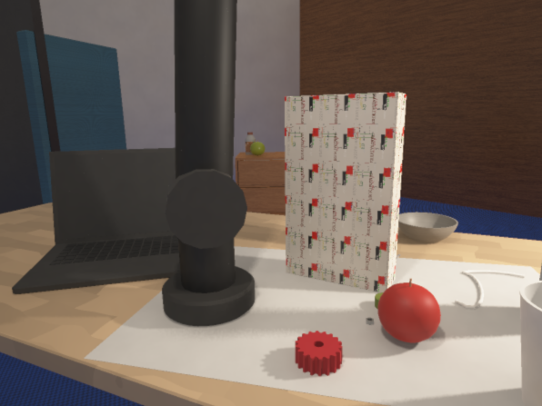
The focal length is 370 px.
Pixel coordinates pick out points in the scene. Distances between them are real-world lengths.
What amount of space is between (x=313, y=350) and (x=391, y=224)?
0.230 m

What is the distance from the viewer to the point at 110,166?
803mm

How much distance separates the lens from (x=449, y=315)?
0.497 m

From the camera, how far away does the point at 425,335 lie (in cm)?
41.6

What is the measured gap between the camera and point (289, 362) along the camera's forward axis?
41.0 centimetres

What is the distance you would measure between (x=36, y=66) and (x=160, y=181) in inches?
38.54

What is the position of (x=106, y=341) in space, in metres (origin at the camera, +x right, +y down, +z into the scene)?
(-0.200, 0.170, 0.456)

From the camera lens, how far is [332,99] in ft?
1.769

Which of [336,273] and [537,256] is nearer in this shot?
[336,273]

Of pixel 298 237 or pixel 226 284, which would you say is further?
pixel 298 237

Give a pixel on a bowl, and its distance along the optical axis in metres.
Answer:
[426,222], 0.847 metres

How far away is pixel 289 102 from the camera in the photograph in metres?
0.574

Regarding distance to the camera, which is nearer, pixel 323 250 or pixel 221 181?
pixel 221 181

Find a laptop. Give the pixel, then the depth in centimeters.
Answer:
[107,220], 80.1 centimeters

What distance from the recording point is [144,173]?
817 millimetres

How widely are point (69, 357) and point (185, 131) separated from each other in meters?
0.296

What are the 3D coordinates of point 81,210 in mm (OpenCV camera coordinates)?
(-402, 15, 790)

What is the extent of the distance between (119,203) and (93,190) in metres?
0.060

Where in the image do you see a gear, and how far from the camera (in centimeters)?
(318, 353), 39.1 centimeters

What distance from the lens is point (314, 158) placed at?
57.3 centimetres
